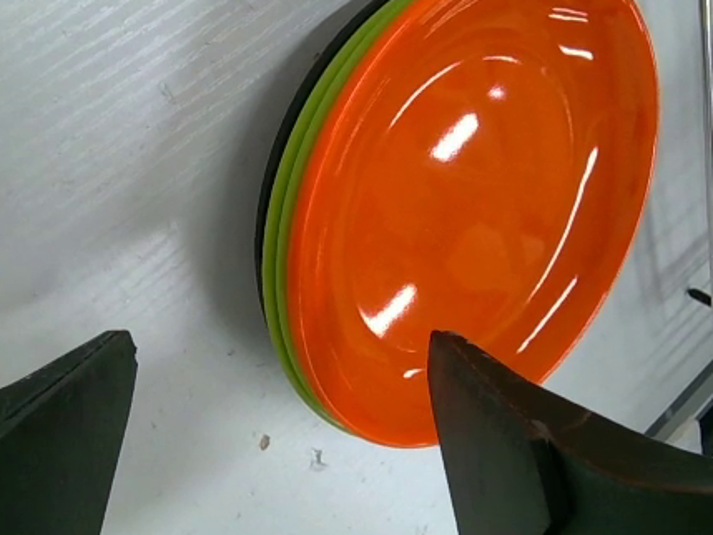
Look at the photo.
Which of the orange plate at (481, 183) or pixel (376, 459) is the shorter distance from the camera?
The orange plate at (481, 183).
Depth reading at pixel (80, 406)?
11.1 cm.
Say which is more distant from the camera: pixel (604, 193) or pixel (482, 449).
Pixel (604, 193).
